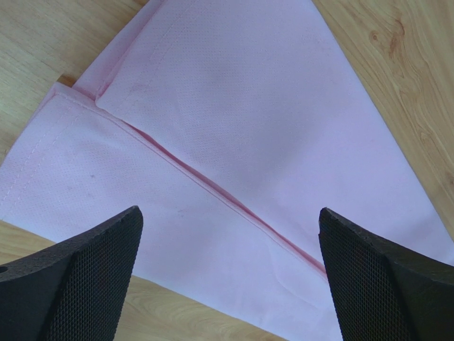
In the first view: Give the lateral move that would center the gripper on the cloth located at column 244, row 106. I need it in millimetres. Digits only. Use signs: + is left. -9
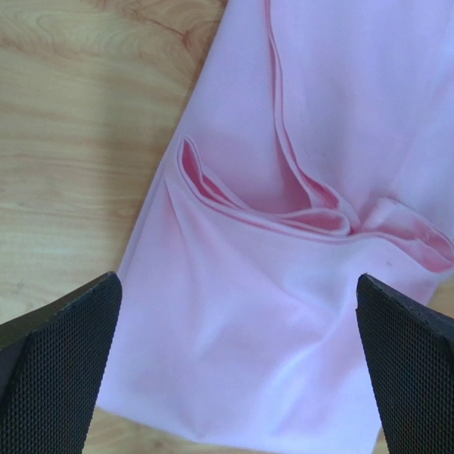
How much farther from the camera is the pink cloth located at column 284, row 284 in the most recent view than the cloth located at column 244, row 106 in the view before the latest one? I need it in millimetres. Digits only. 70
